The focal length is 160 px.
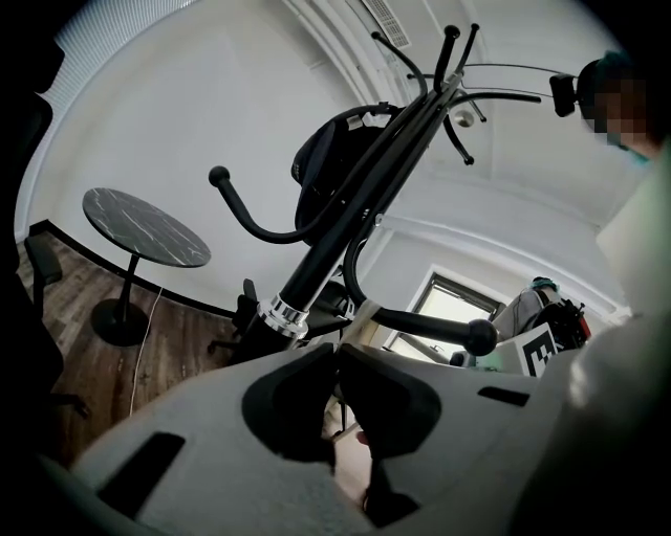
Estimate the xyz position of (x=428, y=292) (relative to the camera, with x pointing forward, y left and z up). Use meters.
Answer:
(1.838, -1.177, -0.326)

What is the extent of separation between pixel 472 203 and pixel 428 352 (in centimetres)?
191.2

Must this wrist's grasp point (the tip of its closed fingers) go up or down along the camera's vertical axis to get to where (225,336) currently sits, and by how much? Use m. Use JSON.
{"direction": "down", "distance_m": 0.617}

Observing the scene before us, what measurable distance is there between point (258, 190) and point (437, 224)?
1725 millimetres

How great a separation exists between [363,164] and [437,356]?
206.0cm

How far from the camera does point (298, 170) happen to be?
0.20 m

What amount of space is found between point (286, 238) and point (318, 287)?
5.4 cm

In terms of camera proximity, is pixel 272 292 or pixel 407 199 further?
pixel 407 199

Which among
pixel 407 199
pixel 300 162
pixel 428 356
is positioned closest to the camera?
pixel 300 162

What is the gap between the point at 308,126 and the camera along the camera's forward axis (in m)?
1.27

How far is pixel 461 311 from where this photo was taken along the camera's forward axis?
1554mm

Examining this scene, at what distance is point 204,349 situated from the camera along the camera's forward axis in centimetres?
98.3

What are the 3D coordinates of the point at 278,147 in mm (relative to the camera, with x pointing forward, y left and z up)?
(1186, 520, 1092)

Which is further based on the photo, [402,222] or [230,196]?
[402,222]

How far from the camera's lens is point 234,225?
1.21 metres

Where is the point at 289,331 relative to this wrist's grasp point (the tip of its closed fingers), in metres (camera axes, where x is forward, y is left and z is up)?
(0.025, 0.050, -0.005)

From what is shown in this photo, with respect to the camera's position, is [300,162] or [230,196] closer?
[230,196]

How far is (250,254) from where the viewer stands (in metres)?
1.39

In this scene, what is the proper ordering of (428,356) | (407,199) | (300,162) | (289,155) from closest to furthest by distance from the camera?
(300,162), (289,155), (428,356), (407,199)

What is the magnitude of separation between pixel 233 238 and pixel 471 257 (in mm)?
2464

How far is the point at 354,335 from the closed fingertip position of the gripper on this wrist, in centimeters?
0.7

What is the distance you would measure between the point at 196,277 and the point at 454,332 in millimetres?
1659

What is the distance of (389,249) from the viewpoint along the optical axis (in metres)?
2.04

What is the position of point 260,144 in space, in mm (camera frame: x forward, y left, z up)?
(1087, 647, 1056)

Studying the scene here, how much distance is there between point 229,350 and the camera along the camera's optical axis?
115.3 centimetres

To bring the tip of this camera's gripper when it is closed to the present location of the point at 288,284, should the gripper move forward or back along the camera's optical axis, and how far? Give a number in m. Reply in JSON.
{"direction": "forward", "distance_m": 0.030}

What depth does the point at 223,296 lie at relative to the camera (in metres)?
1.35
